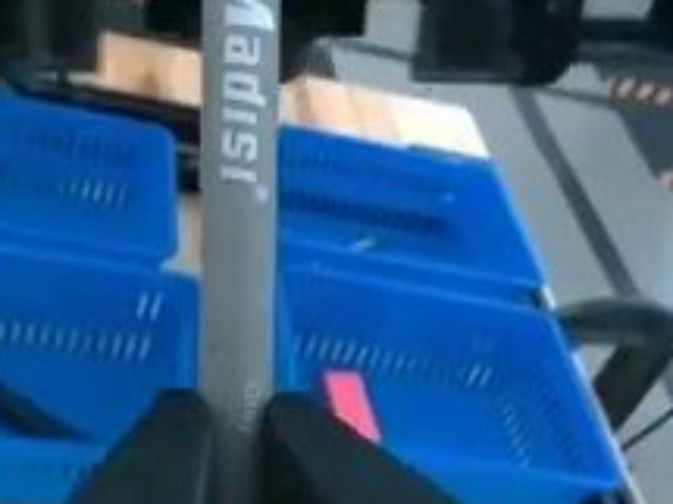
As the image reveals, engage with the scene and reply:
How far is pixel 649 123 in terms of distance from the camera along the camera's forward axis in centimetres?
313.9

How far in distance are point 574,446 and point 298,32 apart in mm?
336

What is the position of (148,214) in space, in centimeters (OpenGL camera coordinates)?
(-10.1, 2.0, -53.4)

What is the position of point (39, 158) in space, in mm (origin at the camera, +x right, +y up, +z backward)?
(-168, 53, -553)

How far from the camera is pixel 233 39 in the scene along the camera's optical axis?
0.102 metres

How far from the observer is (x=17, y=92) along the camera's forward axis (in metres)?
0.605

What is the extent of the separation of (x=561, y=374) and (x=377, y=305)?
9.5 centimetres

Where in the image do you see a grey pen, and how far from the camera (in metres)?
[236,129], 0.102 metres

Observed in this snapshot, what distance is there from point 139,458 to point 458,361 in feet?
1.579

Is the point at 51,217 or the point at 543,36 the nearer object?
the point at 543,36

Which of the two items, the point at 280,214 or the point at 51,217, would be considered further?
the point at 280,214

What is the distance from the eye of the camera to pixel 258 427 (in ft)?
0.336

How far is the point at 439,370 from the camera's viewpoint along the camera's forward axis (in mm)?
559

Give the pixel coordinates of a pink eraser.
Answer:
[352, 405]

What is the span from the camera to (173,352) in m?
0.486

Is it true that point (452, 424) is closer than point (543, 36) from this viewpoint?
No

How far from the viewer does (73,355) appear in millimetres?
482

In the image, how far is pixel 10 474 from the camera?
1.269 ft

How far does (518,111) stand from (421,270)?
97.13 inches
